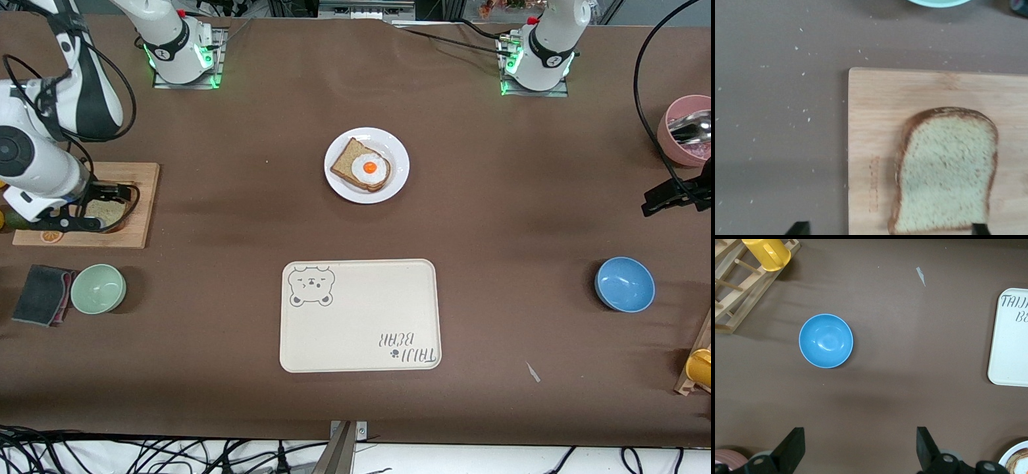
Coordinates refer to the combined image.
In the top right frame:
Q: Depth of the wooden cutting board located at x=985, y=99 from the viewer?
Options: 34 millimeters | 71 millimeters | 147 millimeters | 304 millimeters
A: 304 millimeters
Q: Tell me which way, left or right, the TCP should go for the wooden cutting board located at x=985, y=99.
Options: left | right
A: right
